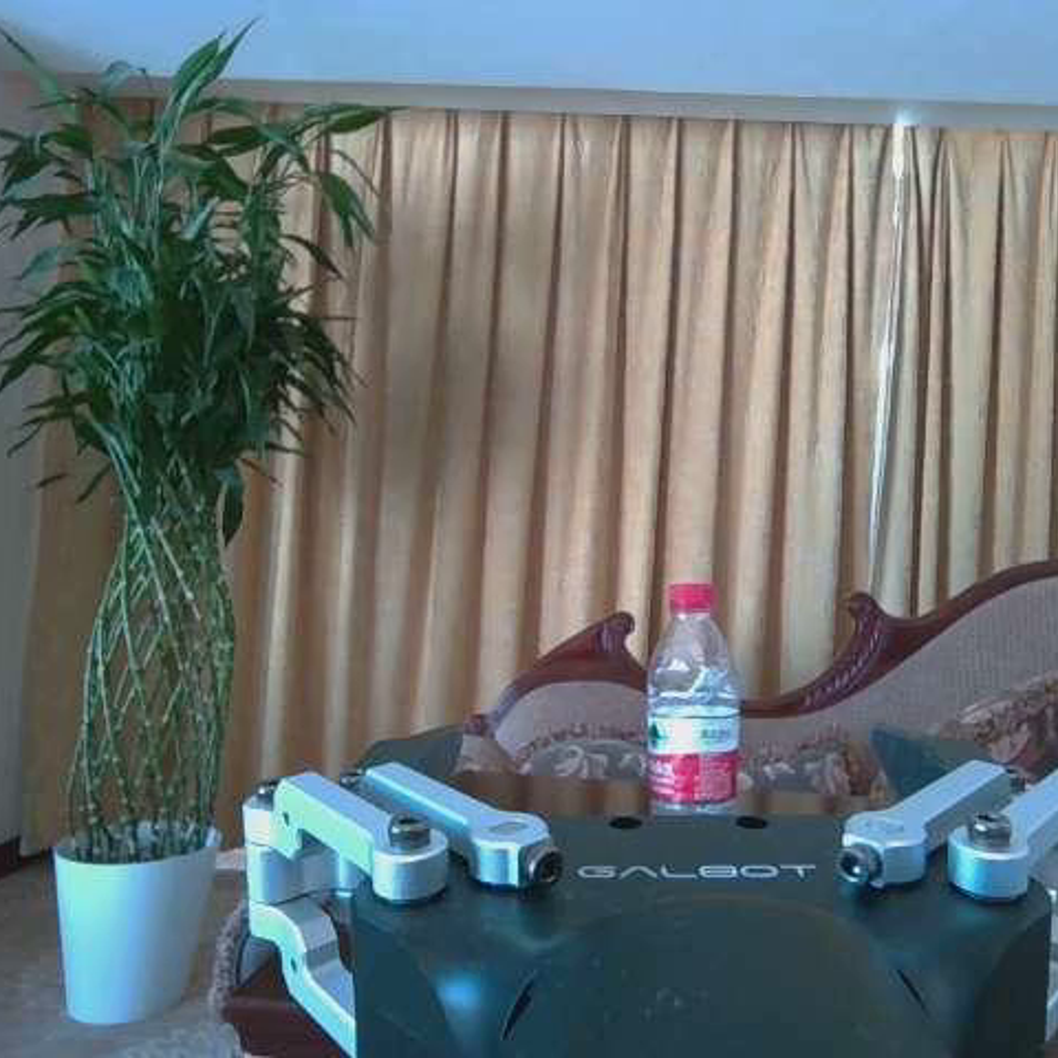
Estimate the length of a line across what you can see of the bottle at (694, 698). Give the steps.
True size ~ 6.2 cm
Edge pixels: (649, 698), (739, 698)
Size in the image = 739 - 649 = 90 px
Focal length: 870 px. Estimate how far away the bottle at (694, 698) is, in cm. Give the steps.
Depth = focal length * true size / size in the image = 870 * 6.2 / 90 = 59.9 cm
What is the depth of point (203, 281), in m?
1.84
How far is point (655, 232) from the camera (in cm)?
258.5
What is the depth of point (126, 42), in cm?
224.1
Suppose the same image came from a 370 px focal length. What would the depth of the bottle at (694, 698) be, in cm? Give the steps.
Depth = focal length * true size / size in the image = 370 * 6.2 / 90 = 25.5 cm
